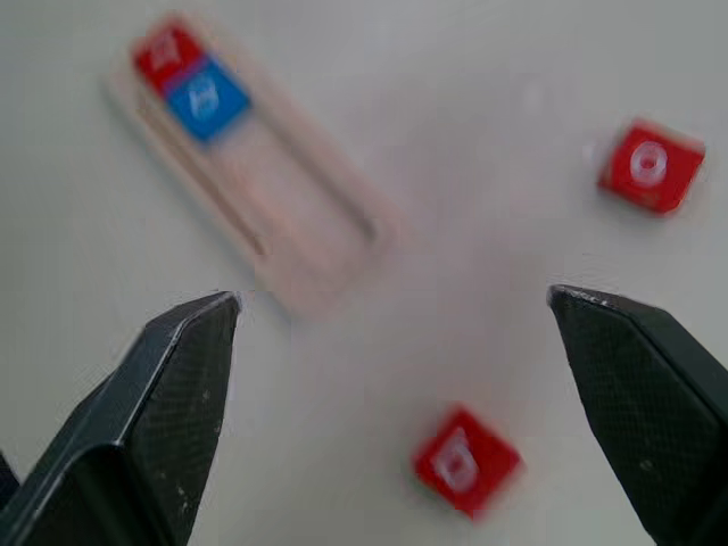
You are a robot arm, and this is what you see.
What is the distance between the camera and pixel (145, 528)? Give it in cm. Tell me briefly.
From the viewpoint of this photo, pixel (145, 528) is 6.2 centimetres away.
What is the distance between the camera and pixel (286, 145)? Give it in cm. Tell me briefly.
From the viewpoint of this photo, pixel (286, 145) is 20.9 centimetres away.
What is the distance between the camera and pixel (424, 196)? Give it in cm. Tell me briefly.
From the viewpoint of this photo, pixel (424, 196) is 19.8 centimetres away.
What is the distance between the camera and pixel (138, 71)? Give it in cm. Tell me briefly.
From the viewpoint of this photo, pixel (138, 71) is 22.5 centimetres away.
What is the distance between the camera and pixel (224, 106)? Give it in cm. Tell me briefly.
From the viewpoint of this photo, pixel (224, 106) is 21.5 centimetres away.
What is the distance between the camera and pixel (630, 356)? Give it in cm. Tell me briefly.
From the viewpoint of this photo, pixel (630, 356) is 7.3 centimetres away.
